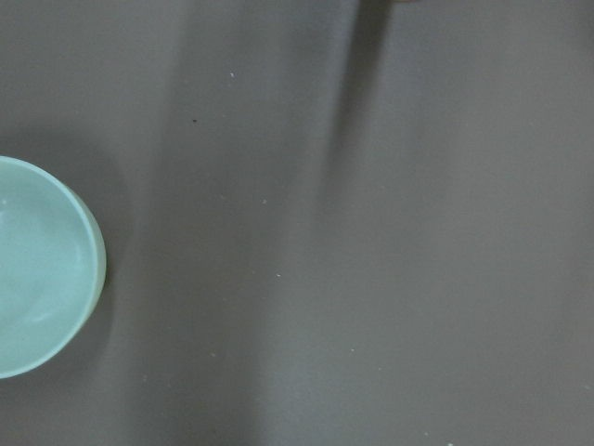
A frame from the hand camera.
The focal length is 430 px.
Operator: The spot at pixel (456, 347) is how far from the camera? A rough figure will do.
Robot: 0.31 metres.
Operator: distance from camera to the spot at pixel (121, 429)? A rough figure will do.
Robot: 0.31 metres.
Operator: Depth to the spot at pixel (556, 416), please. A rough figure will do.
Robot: 0.31 metres.
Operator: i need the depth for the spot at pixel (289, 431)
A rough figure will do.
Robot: 0.31 metres.
